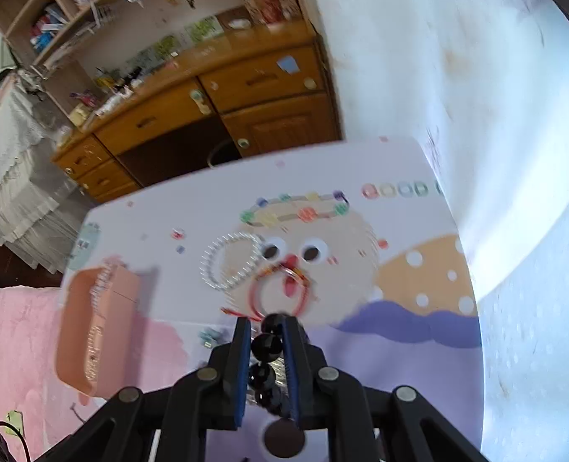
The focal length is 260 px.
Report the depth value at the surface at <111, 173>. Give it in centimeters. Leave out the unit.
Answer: 91
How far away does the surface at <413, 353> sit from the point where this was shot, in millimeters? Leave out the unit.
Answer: 187
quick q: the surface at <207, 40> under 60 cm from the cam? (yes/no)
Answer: no
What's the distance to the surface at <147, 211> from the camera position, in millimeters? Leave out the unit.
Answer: 390
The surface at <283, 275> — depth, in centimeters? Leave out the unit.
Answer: 26
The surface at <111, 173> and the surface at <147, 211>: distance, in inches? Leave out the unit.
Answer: 30
